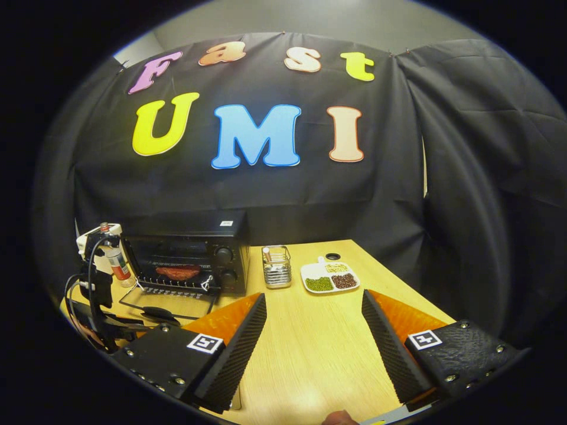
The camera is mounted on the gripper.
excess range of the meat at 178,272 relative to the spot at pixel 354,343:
16 cm
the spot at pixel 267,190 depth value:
73 cm
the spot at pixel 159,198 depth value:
70 cm
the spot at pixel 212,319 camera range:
10 cm
